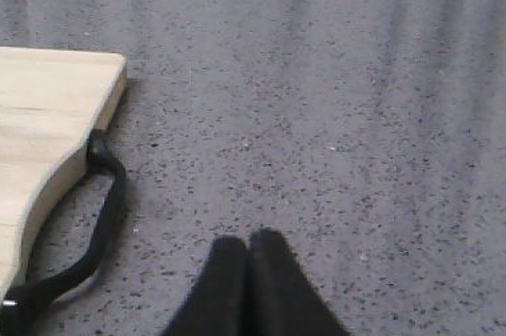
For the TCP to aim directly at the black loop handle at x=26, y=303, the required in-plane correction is 6.8cm to the left and 5.5cm down.
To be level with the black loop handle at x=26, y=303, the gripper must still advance 6.7cm.
